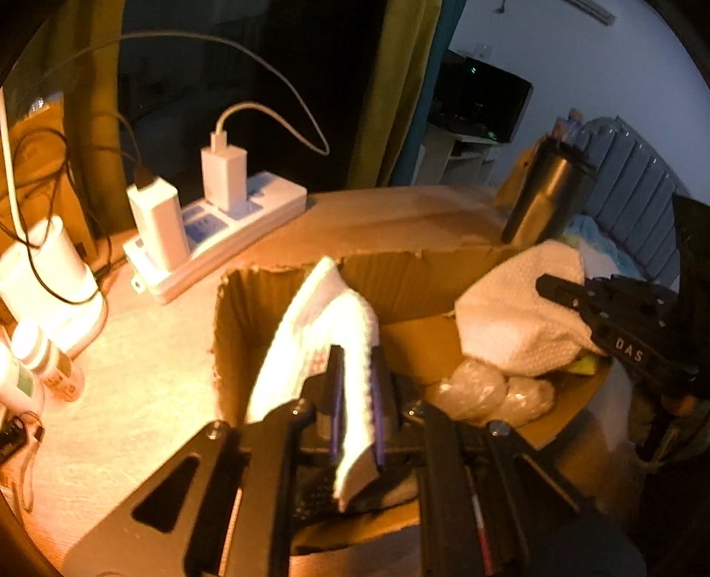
pixel (168, 270) z distance from camera: 169 millimetres
pixel (431, 272) camera range: 177 millimetres
depth of pixel (467, 223): 351 millimetres
line length pixel (514, 191) to pixel (168, 270): 381 millimetres
range to pixel (170, 291): 175 millimetres
viewer distance to pixel (514, 191): 289 millimetres
pixel (170, 291)–pixel (431, 272) distance: 193 millimetres
pixel (471, 162) depth (from camera): 1258 millimetres
